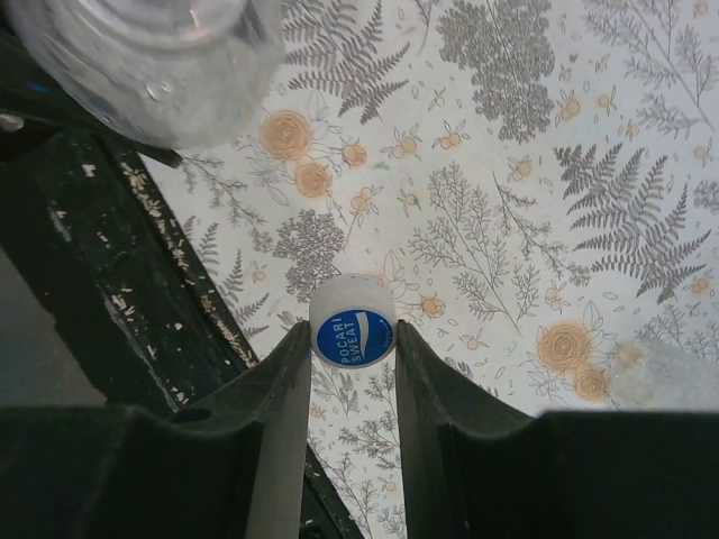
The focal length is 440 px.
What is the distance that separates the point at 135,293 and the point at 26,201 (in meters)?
0.117

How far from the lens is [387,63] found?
0.344 meters

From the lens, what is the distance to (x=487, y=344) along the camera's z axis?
0.373 meters

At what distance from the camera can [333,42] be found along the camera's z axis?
1.126 ft

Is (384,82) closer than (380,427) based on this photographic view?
Yes

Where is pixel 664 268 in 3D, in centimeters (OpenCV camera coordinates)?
(25.1, -0.5, 36.1)

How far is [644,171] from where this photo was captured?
35.0 centimetres

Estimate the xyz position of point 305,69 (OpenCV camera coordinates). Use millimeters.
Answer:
(-43, -162, 347)

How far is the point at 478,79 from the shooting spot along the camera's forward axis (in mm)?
344

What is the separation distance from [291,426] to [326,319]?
51mm

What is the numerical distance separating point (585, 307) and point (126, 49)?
37.2 centimetres

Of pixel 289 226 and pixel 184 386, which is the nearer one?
pixel 289 226

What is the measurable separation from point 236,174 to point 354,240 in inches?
4.34

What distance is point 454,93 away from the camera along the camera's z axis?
346mm

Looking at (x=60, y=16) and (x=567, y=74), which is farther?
(x=567, y=74)

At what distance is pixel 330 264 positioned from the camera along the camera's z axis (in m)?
0.367

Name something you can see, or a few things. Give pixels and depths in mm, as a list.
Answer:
- cap [352, 326]: 137 mm

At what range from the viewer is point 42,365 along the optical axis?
38.7 centimetres
